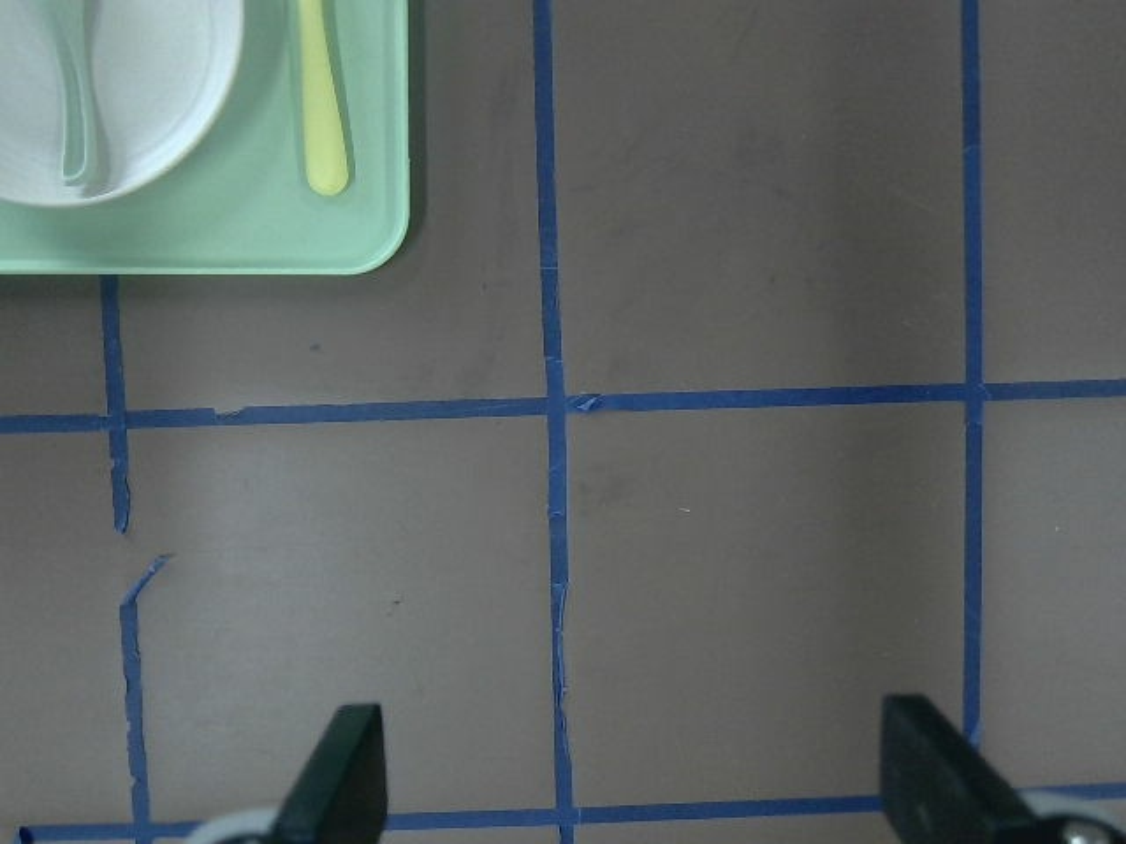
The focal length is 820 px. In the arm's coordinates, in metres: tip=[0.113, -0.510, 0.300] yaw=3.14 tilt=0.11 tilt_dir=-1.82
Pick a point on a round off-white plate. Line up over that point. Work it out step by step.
Round off-white plate: at (162, 53)
Where the gripper would land: (579, 527)
Gap right in the picture ≈ -0.217 m
Gap up in the picture ≈ 0.265 m
Picture right, in the arm's axes = (cos(yaw), sin(yaw)) = (cos(3.14), sin(3.14)) = (-1.000, 0.002)
Picture up, in the arm's axes = (-sin(yaw), cos(yaw)) = (-0.002, -1.000)
Move = gap right · picture right + gap up · picture up = -0.217 · (-1.000, 0.002) + 0.265 · (-0.002, -1.000) = (0.216, -0.265) m
New position = tip + move = (0.113, -0.510) + (0.216, -0.265) = (0.329, -0.775) m
Length of the move = √(0.216² + (-0.265)²) = 0.342 m
Lined up before the move (within 0.02 m)? 0.342 ≥ 0.02, so no
